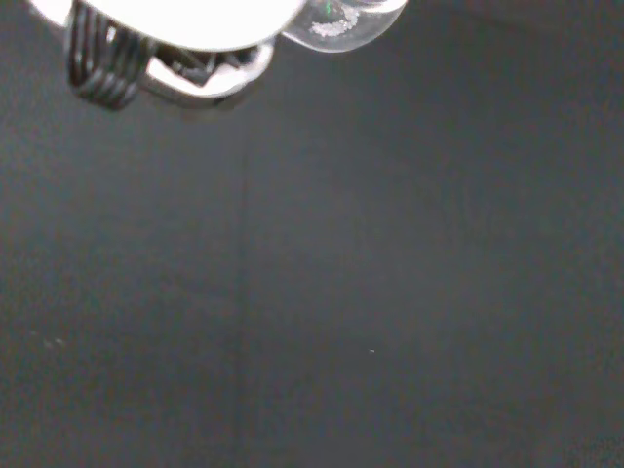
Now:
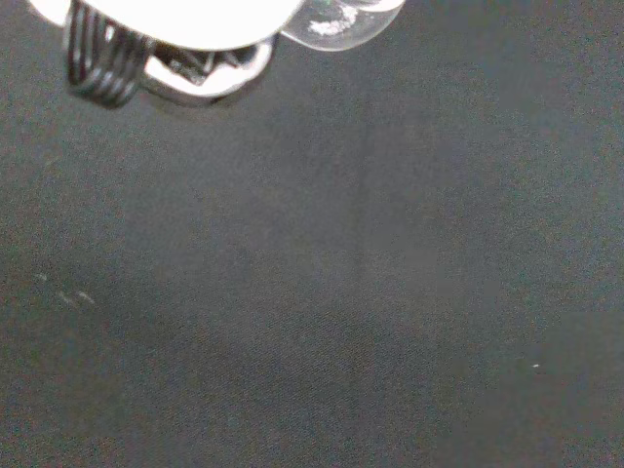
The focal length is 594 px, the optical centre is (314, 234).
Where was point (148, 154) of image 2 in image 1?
[96, 251]
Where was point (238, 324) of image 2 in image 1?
[158, 348]
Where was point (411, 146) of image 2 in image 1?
[279, 219]
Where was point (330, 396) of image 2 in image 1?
[220, 386]
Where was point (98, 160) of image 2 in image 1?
[65, 259]
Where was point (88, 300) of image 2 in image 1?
[63, 344]
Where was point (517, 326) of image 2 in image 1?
[358, 329]
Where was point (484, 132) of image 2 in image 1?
[334, 200]
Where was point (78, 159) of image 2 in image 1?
[52, 260]
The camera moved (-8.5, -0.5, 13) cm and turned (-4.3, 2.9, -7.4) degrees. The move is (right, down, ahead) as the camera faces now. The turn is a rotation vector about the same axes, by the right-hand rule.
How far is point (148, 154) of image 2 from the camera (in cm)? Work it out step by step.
Match in image 1: (96, 251)
Lens distortion: small
Without the rotation = (96, 251) rotated by (4.3, -2.9, 7.4) degrees = (63, 176)
Parallax in x = 63 - 148 = -85 px
Pixels from centre = 63 - 314 = -251 px
Depth = (focal length * move right - pixels from centre * move ahead) / parallax = (594 * (-8.5) - (-251) * 13) / (-85) = (-5049 - (-3263)) / (-85) = -1786 / (-85) = 21.0 cm
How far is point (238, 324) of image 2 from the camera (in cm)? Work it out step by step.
Match in image 1: (158, 348)
Lens distortion: small
Without the rotation = (158, 348) rotated by (4.3, -2.9, 7.4) degrees = (117, 281)
Parallax in x = 117 - 238 = -121 px
Pixels from centre = 117 - 314 = -197 px
Depth = (focal length * move right - pixels from centre * move ahead) / parallax = (594 * (-8.5) - (-197) * 13) / (-121) = (-5049 - (-2561)) / (-121) = -2488 / (-121) = 20.6 cm
